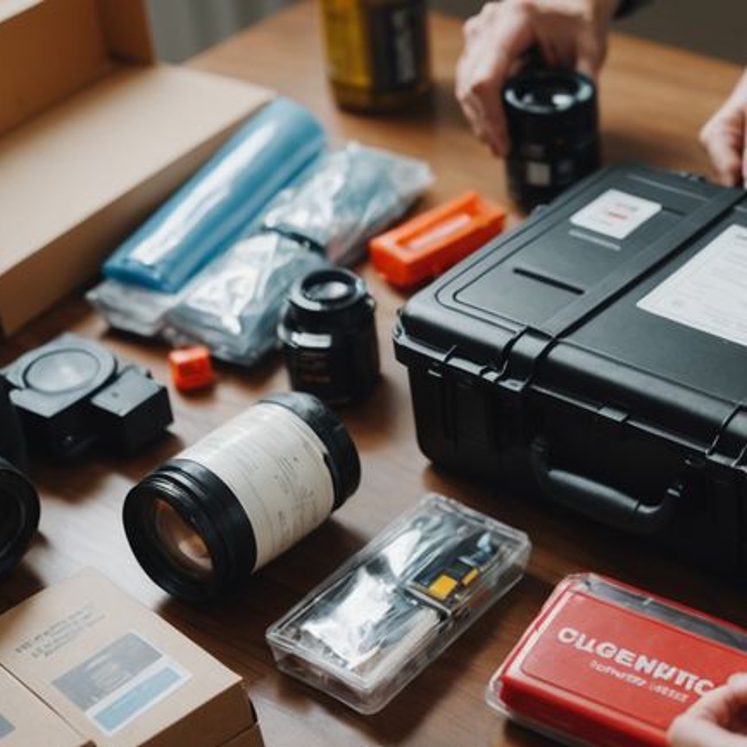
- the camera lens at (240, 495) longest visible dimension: 0.13 metres.
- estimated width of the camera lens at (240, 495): 0.07 metres.
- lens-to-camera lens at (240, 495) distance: 1.28 metres.
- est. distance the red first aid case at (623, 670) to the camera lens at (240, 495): 0.22 metres.
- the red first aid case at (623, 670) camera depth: 1.24 metres.
